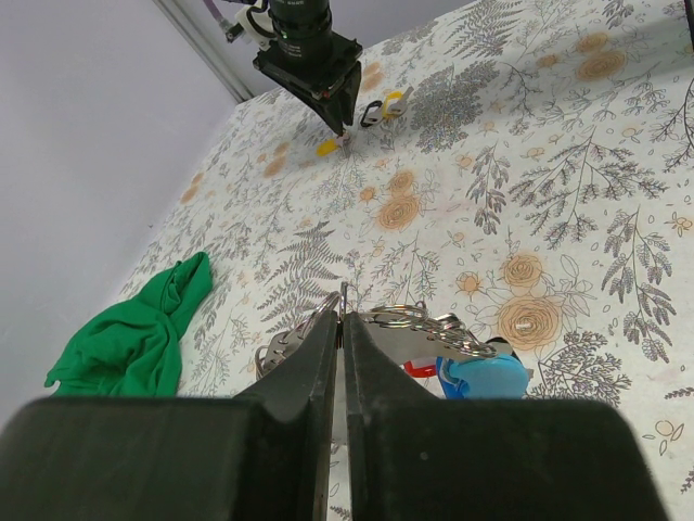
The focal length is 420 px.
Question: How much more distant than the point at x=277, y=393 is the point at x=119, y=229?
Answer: 23.5 inches

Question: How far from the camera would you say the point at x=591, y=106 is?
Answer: 13.7 inches

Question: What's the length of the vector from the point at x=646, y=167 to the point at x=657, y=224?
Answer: 2.0 inches

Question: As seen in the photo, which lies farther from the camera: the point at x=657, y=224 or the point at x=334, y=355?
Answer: The point at x=657, y=224

